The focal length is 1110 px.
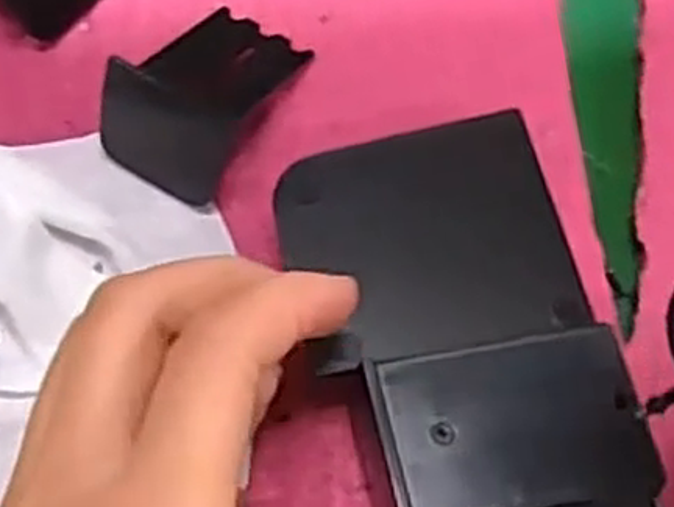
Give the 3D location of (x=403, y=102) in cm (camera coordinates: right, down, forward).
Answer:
(1.9, -4.3, 31.9)

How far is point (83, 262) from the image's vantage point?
11.58 inches

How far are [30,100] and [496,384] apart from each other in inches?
6.12

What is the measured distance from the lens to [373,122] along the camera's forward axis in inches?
12.42

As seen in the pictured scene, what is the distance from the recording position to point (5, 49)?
32.3 centimetres

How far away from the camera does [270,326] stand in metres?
0.222

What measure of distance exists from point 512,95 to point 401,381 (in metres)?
0.101

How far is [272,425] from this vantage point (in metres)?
0.283

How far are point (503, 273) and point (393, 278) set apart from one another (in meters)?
0.027

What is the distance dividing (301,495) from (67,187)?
0.335 feet

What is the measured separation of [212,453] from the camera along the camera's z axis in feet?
0.669

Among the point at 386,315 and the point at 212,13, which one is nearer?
the point at 386,315

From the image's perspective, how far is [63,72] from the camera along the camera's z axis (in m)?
0.322

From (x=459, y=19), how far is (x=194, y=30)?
0.079 meters

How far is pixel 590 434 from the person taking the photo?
0.866 ft

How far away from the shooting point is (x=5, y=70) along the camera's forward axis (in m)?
0.319

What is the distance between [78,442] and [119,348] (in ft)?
0.067

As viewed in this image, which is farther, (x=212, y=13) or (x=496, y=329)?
(x=212, y=13)

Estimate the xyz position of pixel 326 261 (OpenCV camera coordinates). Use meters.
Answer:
(-0.003, 0.002, 0.279)

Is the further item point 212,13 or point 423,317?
point 212,13

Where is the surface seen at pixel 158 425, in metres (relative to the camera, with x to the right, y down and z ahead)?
(-0.033, 0.031, 0.204)
